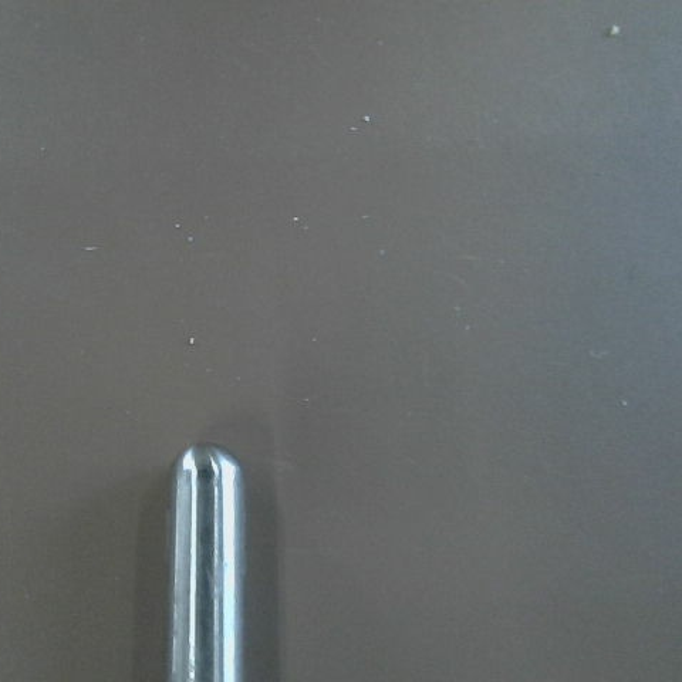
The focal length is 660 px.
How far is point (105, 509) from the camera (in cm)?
21.8
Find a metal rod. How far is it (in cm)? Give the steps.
Pixel: (209, 510)
Edge pixels: (170, 562), (243, 563)
Span in pixels = sqrt((243 - 170)^2 + (563 - 562)^2) = 73 px
True span ≈ 2.2 cm
Depth = focal length * true span / span in pixels = 660 * 2.2 / 73 = 19.9 cm
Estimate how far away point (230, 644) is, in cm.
19.6
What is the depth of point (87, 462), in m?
0.221
